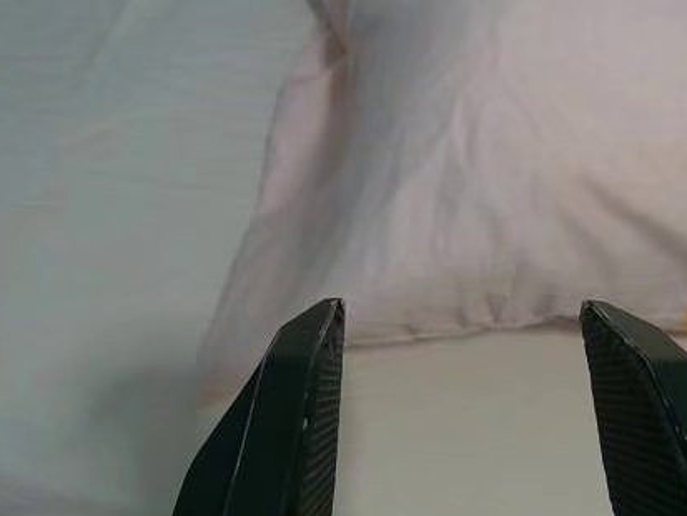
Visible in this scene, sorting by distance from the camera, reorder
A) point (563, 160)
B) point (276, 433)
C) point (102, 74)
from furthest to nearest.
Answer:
point (102, 74)
point (563, 160)
point (276, 433)

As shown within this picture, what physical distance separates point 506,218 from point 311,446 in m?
0.183

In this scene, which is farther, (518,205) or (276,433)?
(518,205)

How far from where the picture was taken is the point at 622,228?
248 millimetres

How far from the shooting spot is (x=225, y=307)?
0.377 meters

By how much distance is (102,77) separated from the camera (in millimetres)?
476

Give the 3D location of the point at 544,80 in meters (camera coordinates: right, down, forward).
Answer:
(0.076, -0.067, 0.247)

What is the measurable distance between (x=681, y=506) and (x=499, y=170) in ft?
0.614

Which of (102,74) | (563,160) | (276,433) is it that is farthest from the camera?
(102,74)

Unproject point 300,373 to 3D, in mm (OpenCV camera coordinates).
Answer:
(-5, 15, 89)

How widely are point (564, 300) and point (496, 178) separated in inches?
2.45

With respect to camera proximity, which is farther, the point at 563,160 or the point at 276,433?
the point at 563,160

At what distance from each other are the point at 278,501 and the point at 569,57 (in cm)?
22.2

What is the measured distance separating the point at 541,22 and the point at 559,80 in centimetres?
2.6

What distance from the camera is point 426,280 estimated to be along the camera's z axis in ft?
0.859

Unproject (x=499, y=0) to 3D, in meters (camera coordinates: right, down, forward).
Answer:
(0.062, -0.101, 0.258)

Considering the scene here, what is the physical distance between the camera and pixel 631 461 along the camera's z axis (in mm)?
88

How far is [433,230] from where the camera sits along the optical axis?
0.833ft

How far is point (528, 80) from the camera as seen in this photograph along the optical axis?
0.248 m

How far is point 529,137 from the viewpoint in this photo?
0.246 meters

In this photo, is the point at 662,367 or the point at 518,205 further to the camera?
the point at 518,205

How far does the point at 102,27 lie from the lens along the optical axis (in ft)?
1.654
